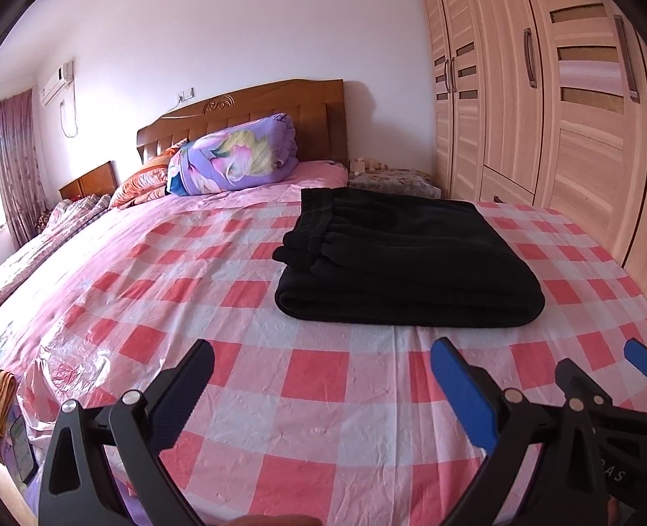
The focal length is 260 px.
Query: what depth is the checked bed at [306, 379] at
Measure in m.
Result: 0.219
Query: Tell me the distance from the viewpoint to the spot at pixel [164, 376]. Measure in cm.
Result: 7.0
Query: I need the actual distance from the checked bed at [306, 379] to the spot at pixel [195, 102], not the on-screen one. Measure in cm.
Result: 213.1
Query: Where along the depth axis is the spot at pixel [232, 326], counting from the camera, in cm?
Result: 28.2
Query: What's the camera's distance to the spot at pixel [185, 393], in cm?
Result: 7.2
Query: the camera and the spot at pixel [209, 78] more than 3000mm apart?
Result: No
